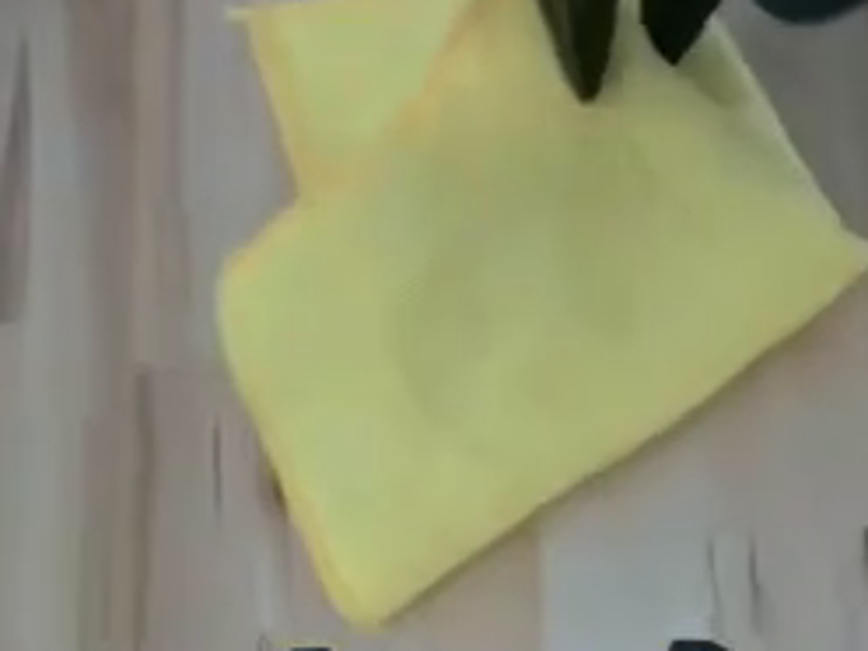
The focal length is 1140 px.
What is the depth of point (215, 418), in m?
0.350
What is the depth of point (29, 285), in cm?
39.0
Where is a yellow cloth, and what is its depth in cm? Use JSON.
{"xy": [537, 260], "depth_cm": 30.0}
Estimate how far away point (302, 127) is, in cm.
33.5
